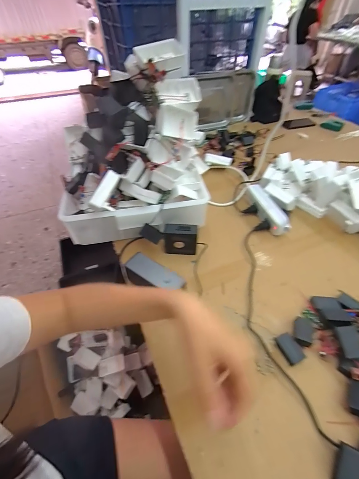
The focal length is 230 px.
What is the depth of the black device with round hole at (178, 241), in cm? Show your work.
Edge pixels: (163, 239), (197, 239)
True size ≈ 7.8 cm
Apparent size = 197 - 163 = 34 px
Distance = focal length × true size / apparent size = 230 × 7.8 / 34 = 52.8 cm
